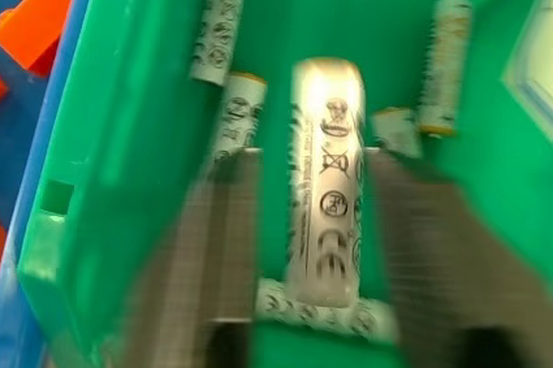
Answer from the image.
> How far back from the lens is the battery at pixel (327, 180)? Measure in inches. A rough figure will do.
approx. 4 in
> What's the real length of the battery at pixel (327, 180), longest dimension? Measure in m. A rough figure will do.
approx. 0.05 m
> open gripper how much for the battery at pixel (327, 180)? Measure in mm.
approx. 13 mm
